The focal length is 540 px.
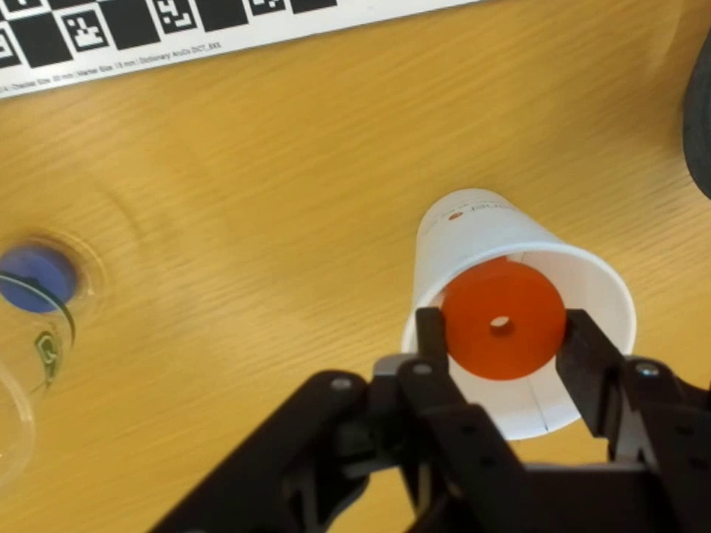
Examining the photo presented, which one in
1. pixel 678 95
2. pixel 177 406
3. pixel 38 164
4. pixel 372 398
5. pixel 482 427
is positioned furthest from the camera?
pixel 177 406

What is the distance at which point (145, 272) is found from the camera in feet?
1.018

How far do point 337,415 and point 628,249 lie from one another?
252 millimetres

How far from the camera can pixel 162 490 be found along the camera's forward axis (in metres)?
0.385

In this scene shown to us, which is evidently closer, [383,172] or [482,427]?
[482,427]

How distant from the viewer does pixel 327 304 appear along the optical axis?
0.318m

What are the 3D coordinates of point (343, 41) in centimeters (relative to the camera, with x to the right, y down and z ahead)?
(-0.5, -10.5, 25.4)

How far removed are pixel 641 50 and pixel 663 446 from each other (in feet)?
0.752

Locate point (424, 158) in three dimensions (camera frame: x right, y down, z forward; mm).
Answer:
(36, -56, 278)

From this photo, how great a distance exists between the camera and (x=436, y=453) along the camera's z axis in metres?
0.092

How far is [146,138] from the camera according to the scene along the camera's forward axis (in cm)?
27.7

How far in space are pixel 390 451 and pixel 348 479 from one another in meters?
0.011

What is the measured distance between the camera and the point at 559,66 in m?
0.257

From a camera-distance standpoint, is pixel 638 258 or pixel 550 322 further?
pixel 638 258

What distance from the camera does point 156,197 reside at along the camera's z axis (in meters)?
0.291

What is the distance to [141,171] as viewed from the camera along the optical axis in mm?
285

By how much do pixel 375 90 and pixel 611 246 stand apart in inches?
6.25

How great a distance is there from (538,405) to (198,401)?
221mm

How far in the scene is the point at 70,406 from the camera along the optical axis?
353 mm

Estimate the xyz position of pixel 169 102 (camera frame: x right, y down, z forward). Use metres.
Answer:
(-0.088, -0.078, 0.269)

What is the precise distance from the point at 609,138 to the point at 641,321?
0.120 meters

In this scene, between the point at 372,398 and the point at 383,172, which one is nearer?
the point at 372,398

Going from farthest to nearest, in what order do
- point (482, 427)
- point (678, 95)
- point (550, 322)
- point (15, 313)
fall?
point (15, 313), point (678, 95), point (550, 322), point (482, 427)
